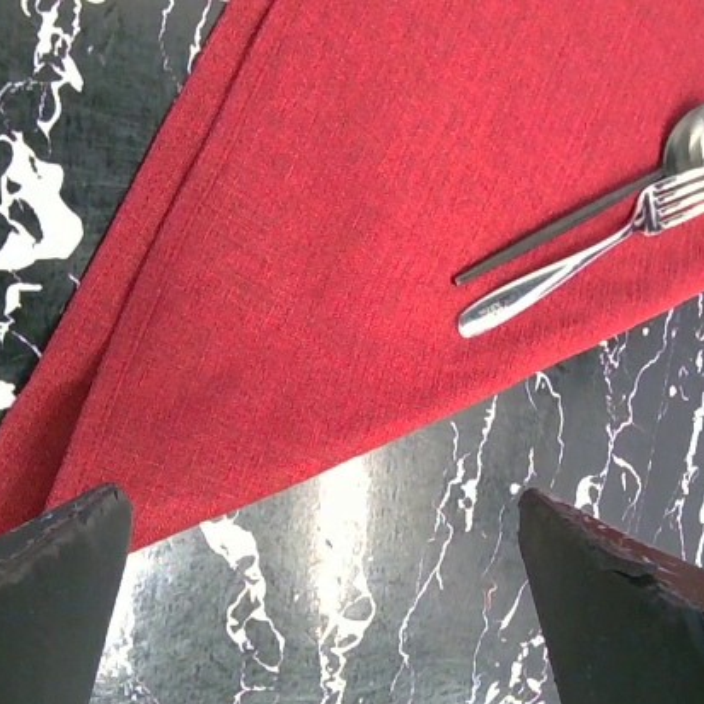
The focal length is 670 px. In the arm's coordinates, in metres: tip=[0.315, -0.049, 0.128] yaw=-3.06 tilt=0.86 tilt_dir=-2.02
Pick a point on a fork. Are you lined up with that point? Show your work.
Fork: pixel (590, 256)
Where the gripper would land if lowered straight down: (178, 427)
Offset right in the picture ≈ 0.211 m
Offset up in the picture ≈ 0.073 m
Picture right, in the arm's axes = (cos(yaw), sin(yaw)) = (cos(-3.06), sin(-3.06)) = (-0.997, -0.082)
Picture up, in the arm's axes = (-sin(yaw), cos(yaw)) = (0.082, -0.997)
Move = offset right × picture right + offset up × picture up = 0.211 × (-0.997, -0.082) + 0.073 × (0.082, -0.997) = (-0.204, -0.090) m
New position = tip + move = (0.315, -0.049) + (-0.204, -0.090) = (0.111, -0.139) m
Distance to move = √((-0.204)² + (-0.090)²) = 0.223 m
Lined up (within 0.02 m)? 0.223 ≥ 0.02, so no
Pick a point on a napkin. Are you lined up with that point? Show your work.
Napkin: pixel (302, 290)
Where the gripper would land if lowered straight down: (178, 427)
Offset right in the picture ≈ 0.052 m
Offset up in the picture ≈ 0.051 m
Picture right, in the arm's axes = (cos(yaw), sin(yaw)) = (cos(-3.06), sin(-3.06)) = (-0.997, -0.082)
Picture up, in the arm's axes = (-sin(yaw), cos(yaw)) = (0.082, -0.997)
Move = offset right × picture right + offset up × picture up = 0.052 × (-0.997, -0.082) + 0.051 × (0.082, -0.997) = (-0.048, -0.055) m
New position = tip + move = (0.315, -0.049) + (-0.048, -0.055) = (0.267, -0.104) m
Distance to move = √((-0.048)² + (-0.055)²) = 0.073 m
Lined up (within 0.02 m)? 0.073 ≥ 0.02, so no
